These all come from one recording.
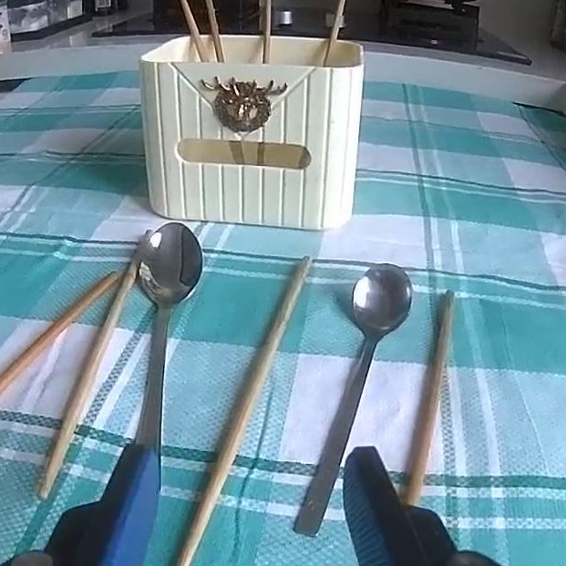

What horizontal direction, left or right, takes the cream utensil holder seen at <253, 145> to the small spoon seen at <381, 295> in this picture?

Right

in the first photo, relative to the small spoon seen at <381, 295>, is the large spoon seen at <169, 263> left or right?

Left

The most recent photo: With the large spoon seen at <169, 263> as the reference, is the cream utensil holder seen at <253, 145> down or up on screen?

Up

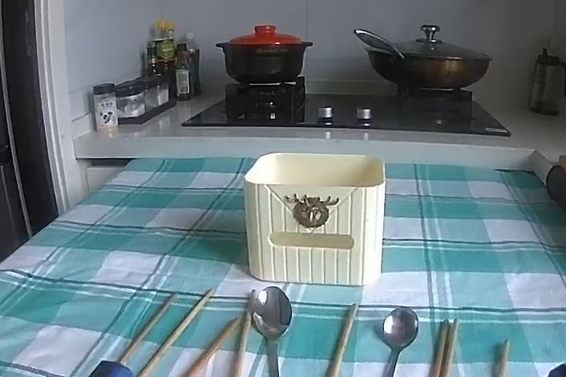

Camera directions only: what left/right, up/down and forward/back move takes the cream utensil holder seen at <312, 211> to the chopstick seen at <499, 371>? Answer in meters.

Right 0.18m; down 0.15m; back 0.11m

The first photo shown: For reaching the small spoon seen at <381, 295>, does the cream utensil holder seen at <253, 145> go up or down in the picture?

Down

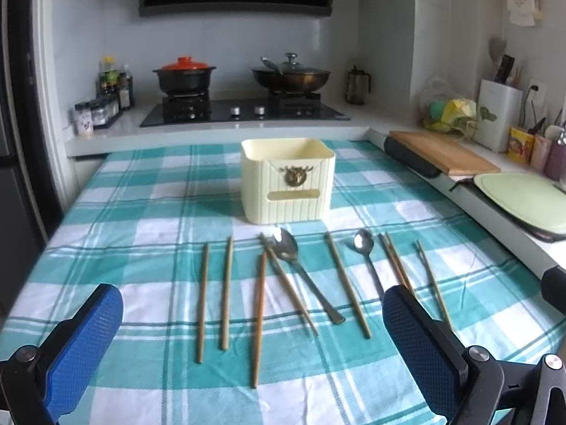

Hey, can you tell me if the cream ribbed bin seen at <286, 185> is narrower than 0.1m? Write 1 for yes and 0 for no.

0

